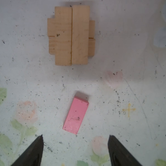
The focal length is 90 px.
Aiming the tool tip at the tower at (x=71, y=35) without moving forward requires 0.2 in to the left and 3.6 in up.
The distance from the fingertips to the pink block at (x=76, y=115) is 2.9 in.
